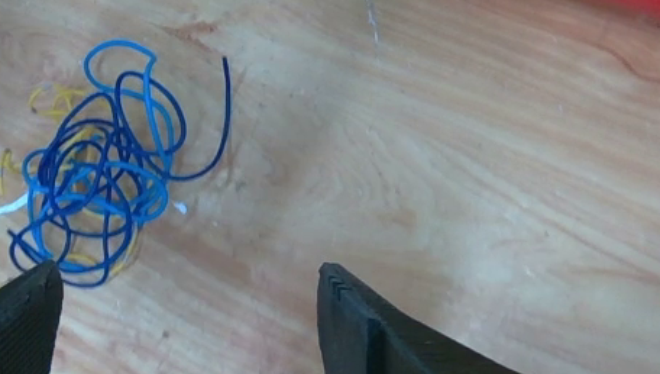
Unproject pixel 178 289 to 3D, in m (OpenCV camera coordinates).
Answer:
(-0.060, 0.040, 0.240)

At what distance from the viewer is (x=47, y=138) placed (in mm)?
251

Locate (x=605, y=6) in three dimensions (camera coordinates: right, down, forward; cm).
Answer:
(9.2, -6.1, 23.3)

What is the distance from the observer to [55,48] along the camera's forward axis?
0.254 m

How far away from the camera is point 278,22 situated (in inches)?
9.62

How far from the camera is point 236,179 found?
0.241 m

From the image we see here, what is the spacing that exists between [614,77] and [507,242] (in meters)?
0.066

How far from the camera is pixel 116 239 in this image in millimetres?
244

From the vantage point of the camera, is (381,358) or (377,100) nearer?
(381,358)

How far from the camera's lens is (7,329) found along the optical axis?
0.099m

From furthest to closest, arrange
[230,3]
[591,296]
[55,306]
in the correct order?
1. [230,3]
2. [591,296]
3. [55,306]

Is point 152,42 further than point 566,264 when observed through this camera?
Yes

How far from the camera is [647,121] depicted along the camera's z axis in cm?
22.9

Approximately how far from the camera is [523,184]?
231mm

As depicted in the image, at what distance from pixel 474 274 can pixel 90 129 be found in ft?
0.518

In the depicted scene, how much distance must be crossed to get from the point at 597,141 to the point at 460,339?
0.268 feet

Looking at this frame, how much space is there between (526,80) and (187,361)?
16.2 centimetres

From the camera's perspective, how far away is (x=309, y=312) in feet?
0.768

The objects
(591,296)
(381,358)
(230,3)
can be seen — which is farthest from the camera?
(230,3)

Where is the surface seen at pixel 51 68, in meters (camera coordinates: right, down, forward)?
(-0.120, -0.051, 0.253)

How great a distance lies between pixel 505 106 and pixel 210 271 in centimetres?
12.3

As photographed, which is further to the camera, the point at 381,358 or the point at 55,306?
the point at 55,306

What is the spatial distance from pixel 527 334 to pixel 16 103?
22.2 cm
